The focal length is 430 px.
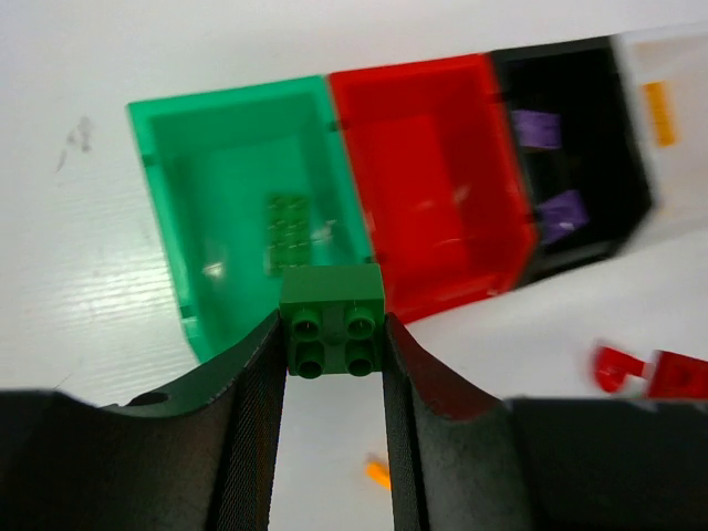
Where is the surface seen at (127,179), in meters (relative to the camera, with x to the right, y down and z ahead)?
(-0.165, -0.065, 0.315)

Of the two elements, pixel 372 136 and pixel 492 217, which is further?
pixel 372 136

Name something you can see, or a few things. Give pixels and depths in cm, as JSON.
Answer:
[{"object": "green bin", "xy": [221, 178], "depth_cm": 32.9}, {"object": "green brick", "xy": [332, 321], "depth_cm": 13.0}]

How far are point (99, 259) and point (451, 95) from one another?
29.3cm

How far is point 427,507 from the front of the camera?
2.67 inches

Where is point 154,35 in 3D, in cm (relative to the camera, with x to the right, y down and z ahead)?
(-15.0, -17.6, 32.5)

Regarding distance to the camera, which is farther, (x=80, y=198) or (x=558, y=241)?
(x=558, y=241)

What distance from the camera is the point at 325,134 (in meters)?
0.274

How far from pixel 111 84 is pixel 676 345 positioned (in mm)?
564

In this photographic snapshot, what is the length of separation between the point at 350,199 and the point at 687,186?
367 millimetres

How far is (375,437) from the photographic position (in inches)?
13.86

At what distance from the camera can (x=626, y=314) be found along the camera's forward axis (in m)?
0.423

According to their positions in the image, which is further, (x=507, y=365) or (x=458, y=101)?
(x=507, y=365)

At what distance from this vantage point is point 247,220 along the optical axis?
333 millimetres

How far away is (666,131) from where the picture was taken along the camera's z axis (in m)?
0.419

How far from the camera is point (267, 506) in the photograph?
11.2cm

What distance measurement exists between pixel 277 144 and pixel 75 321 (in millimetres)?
195

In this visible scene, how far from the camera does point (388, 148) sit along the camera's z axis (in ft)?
1.196
